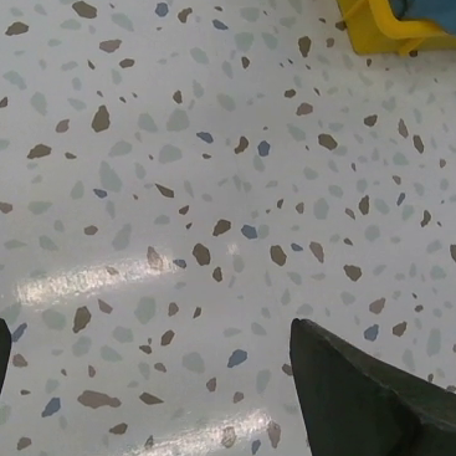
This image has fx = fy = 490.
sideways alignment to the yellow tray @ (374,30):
right: 0.204 m
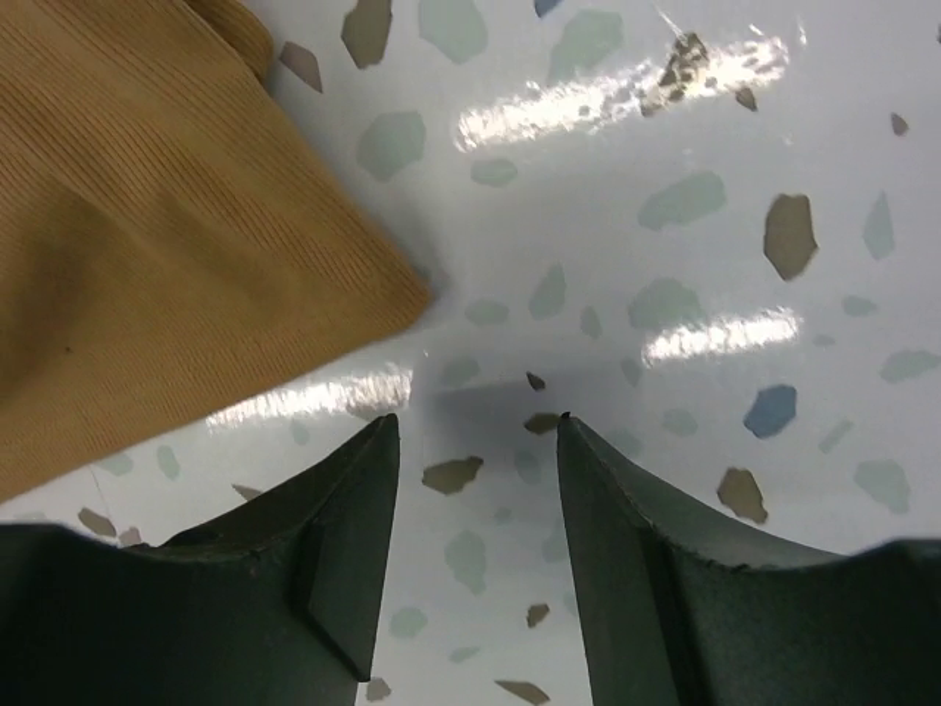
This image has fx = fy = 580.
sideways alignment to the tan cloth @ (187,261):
left: 0.076 m
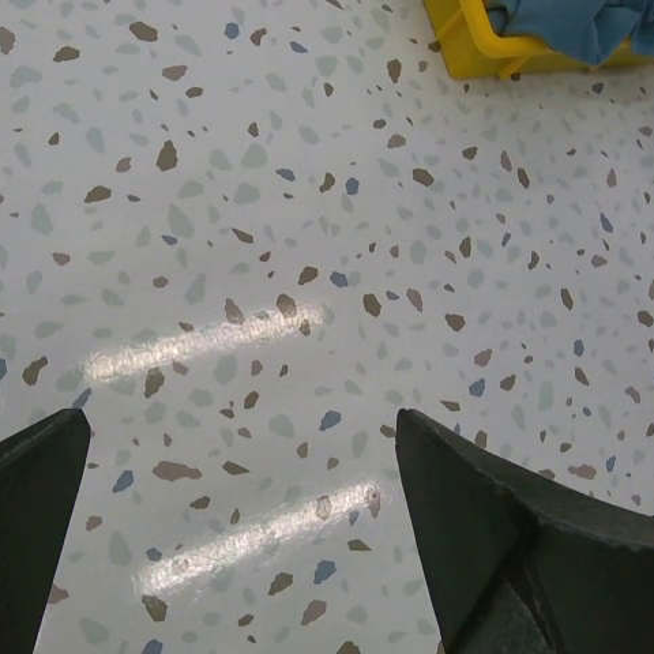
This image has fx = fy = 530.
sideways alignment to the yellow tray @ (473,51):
right: 0.187 m
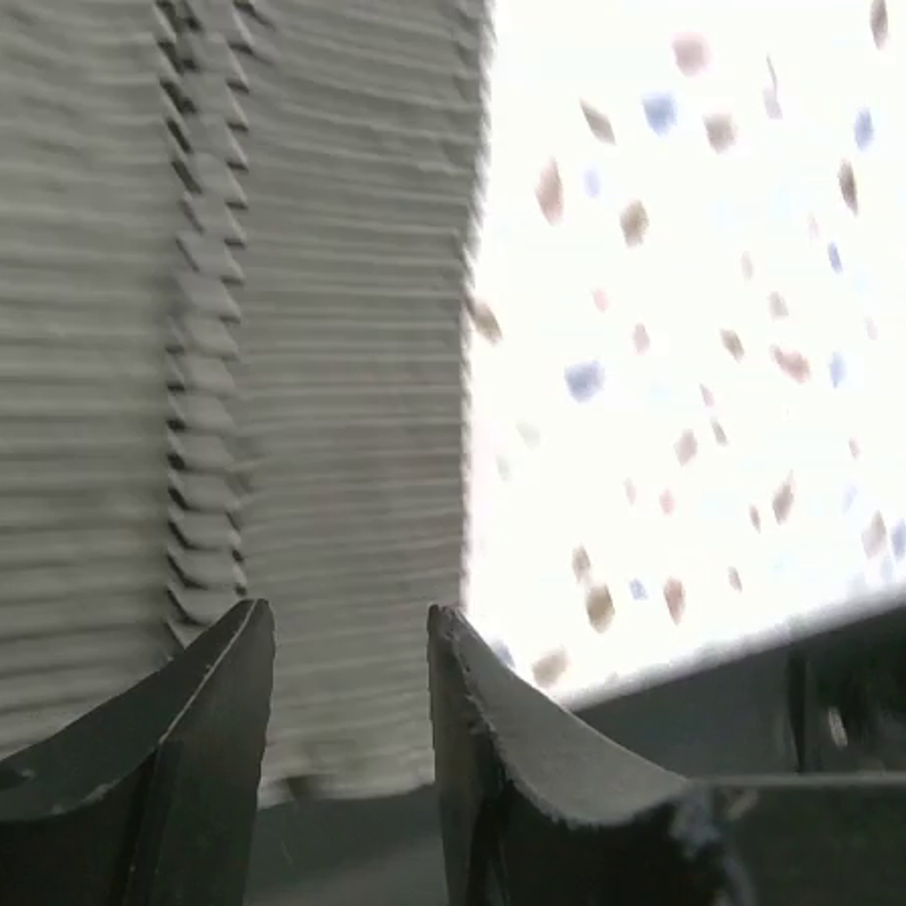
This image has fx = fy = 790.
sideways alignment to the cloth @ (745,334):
right: 0.156 m
